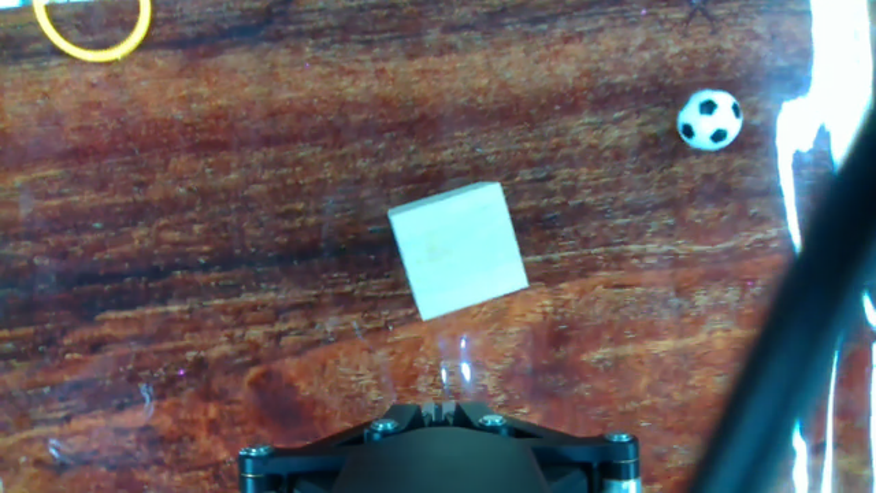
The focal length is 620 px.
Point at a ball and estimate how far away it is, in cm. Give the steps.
Position in the image: (709, 115)
Edges: (688, 103), (734, 137)
Span in the image = √((734 - 688)² + (137 - 103)²) = 57 px
Actual span ≈ 3.4 cm
Depth = focal length × actual span / span in the image = 620 × 3.4 / 57 = 37.0 cm
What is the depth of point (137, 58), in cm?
35.5
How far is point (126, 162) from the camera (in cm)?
36.1
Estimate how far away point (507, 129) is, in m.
0.385
